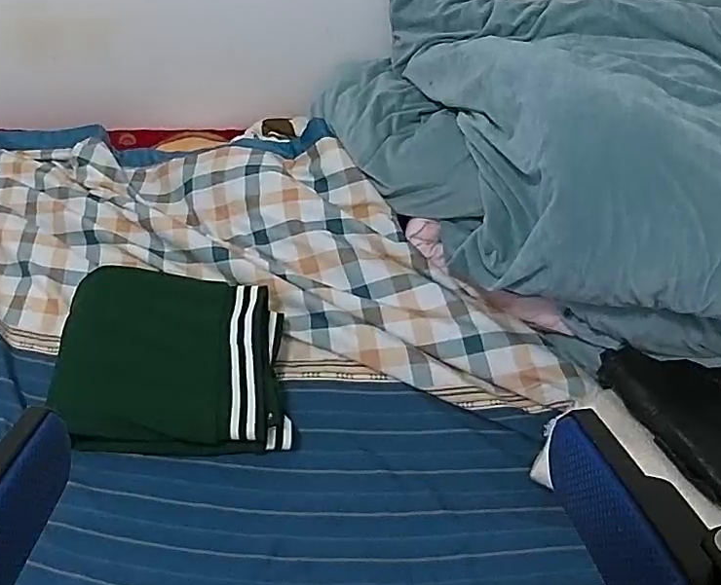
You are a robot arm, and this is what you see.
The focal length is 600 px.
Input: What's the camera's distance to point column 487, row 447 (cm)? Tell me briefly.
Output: The range from the camera to point column 487, row 447 is 102.8 centimetres.
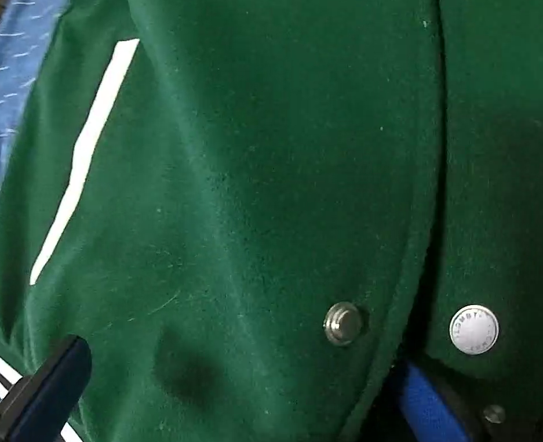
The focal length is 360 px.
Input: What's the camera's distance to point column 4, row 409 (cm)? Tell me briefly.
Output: The range from the camera to point column 4, row 409 is 6.0 centimetres.
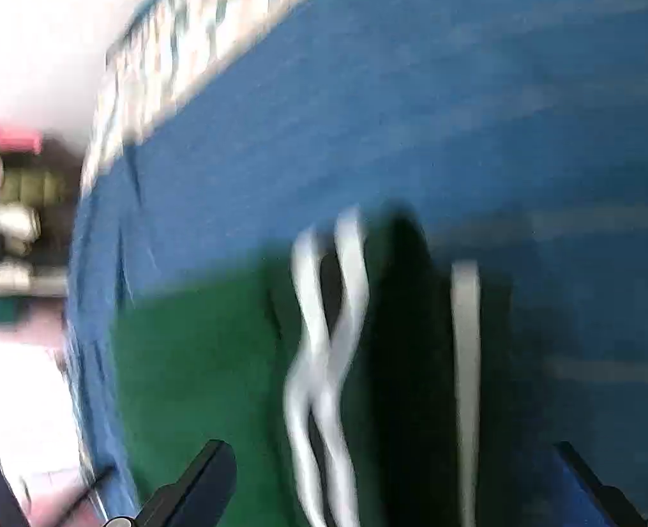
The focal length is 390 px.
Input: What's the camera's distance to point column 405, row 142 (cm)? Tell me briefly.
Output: The range from the camera to point column 405, row 142 is 26.6 centimetres.
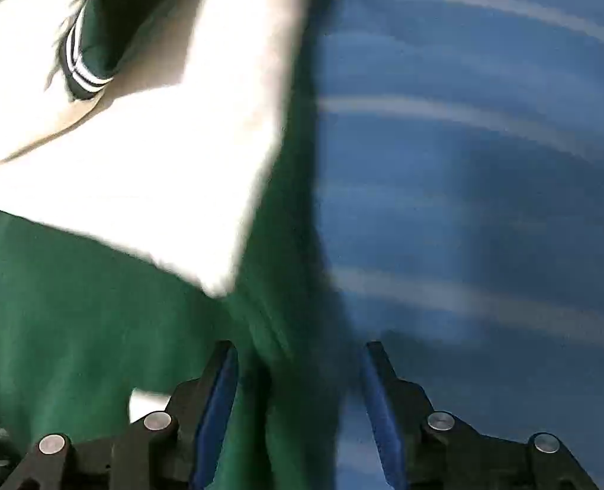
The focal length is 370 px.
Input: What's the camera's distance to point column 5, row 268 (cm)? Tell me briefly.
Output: The range from the camera to point column 5, row 268 is 15.0 centimetres.
